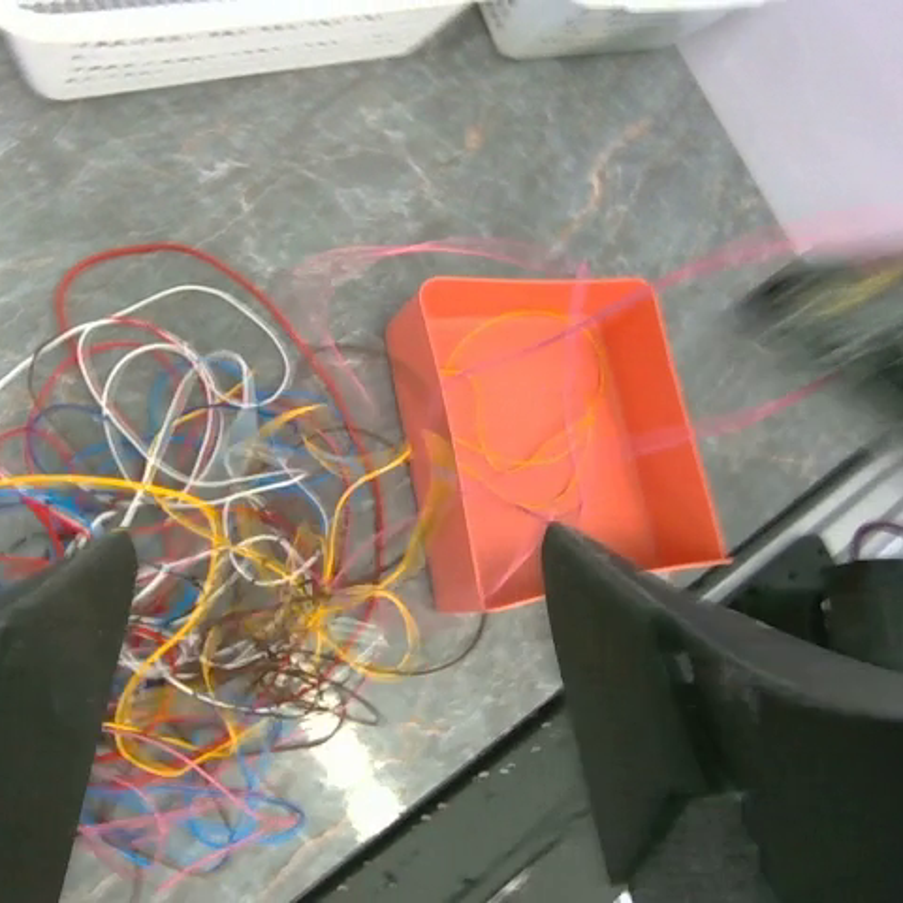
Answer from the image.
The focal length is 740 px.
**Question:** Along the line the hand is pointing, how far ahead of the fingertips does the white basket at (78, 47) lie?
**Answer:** 12.8 in

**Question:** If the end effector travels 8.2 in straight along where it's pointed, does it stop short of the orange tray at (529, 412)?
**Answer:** Yes

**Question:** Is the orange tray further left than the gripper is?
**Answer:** No

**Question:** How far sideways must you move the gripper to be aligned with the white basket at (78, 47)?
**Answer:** Left by 5.4 in

